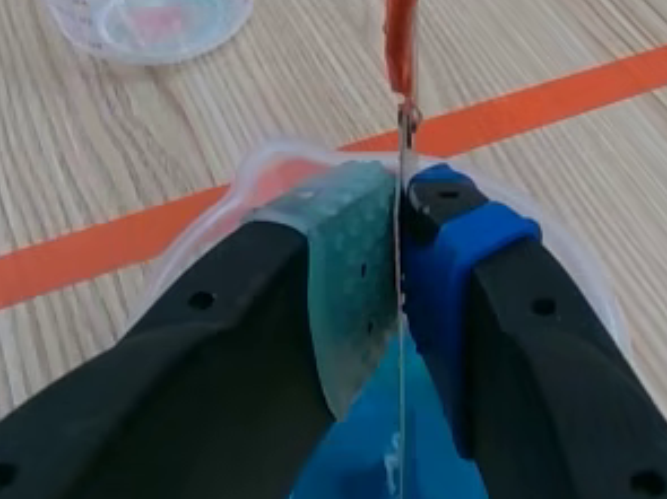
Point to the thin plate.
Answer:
[399, 324]

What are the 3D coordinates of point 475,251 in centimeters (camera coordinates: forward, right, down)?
(9.8, 1.6, 0.0)

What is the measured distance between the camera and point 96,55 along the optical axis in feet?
1.117

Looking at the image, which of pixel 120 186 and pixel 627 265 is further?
pixel 120 186

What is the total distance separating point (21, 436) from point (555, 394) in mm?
43

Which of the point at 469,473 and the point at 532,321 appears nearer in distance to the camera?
the point at 532,321

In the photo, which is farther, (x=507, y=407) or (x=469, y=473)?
(x=469, y=473)

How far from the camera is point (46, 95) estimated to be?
1.099 feet

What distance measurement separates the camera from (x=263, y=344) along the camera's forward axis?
9.5 centimetres

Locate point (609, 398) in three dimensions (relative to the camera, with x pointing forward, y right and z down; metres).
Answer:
(0.073, 0.023, 0.013)

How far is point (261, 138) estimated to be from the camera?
0.317 m

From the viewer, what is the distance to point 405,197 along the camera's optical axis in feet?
0.383

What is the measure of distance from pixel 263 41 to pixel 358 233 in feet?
0.817

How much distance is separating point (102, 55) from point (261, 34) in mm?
59

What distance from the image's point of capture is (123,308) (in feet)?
0.914

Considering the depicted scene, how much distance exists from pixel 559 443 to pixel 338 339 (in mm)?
47

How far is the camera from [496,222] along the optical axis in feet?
0.338

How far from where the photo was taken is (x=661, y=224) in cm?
28.5
